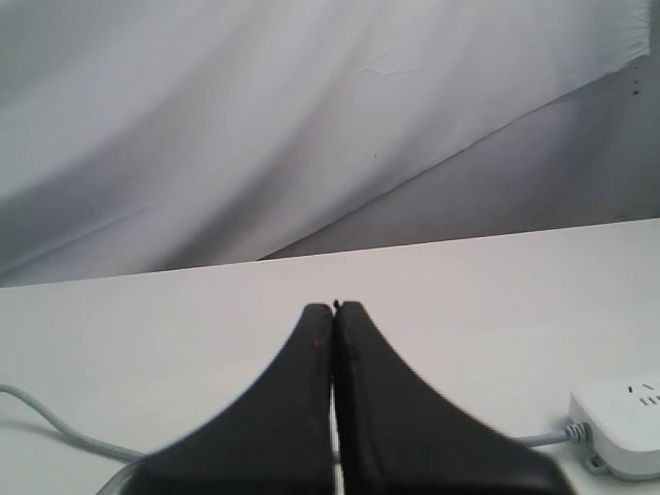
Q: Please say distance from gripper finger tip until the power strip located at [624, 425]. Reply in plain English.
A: 30.9 cm from the fingertips.
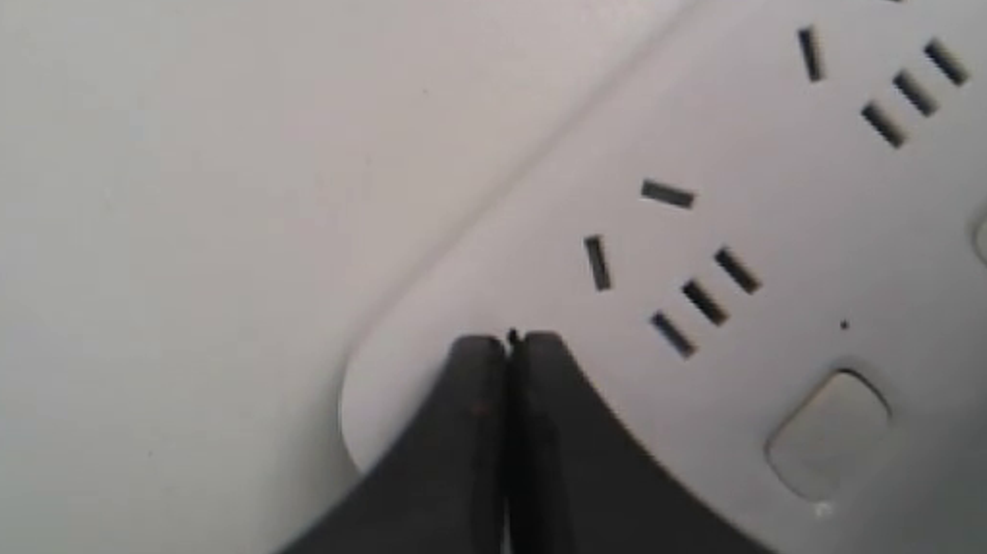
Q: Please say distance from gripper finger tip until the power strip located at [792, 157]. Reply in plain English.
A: 5.5 cm from the fingertips.
